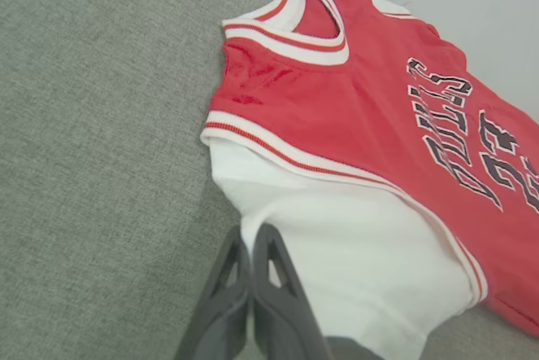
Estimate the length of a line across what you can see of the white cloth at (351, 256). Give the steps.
Physical size ≈ 13.0 cm
Edge pixels: (213, 138), (435, 327)
Apparent size = √((435 - 213)² + (327 - 138)²) = 292 px
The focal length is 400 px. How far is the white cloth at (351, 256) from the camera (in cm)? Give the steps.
Distance from the camera = focal length × physical size / apparent size = 400 × 13.0 / 292 = 17.8 cm
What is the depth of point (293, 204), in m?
0.17
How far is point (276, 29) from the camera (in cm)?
23.0
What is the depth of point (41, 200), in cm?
13.7
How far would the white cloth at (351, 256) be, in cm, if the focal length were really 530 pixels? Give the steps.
Distance from the camera = focal length × physical size / apparent size = 530 × 13.0 / 292 = 23.6 cm
